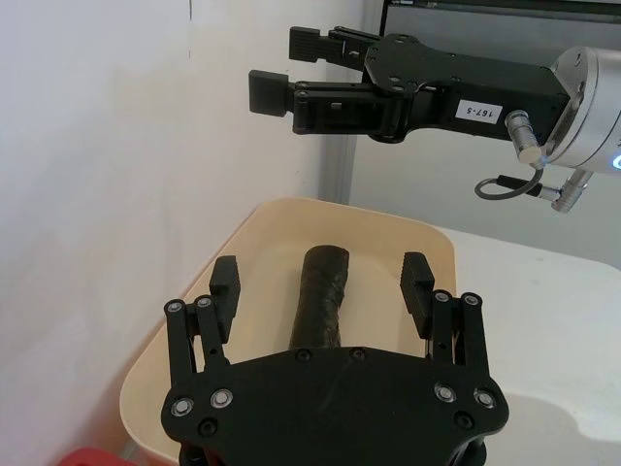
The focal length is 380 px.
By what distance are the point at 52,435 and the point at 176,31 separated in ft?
0.907

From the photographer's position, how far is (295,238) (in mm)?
549

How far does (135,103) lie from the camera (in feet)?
0.798

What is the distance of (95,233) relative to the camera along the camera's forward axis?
0.772ft

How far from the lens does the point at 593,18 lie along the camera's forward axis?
76.3cm

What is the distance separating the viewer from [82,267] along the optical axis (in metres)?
0.232

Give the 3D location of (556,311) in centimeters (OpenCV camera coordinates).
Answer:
(36.2, 11.2, 55.4)

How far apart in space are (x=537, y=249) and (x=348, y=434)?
0.728 m

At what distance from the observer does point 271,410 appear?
9.8 cm

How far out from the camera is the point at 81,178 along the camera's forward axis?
21.5cm

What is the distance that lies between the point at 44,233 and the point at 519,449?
1.423 ft

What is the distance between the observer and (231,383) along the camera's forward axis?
0.346 ft

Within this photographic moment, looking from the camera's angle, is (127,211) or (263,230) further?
(263,230)

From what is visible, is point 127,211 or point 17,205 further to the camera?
point 127,211

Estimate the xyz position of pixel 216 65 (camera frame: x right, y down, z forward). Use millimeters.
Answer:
(-79, -143, 321)

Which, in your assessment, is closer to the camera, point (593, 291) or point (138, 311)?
point (138, 311)

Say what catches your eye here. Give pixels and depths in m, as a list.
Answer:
- garbage bag [323, 295]: 0.446 m

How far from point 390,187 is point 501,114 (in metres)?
0.616
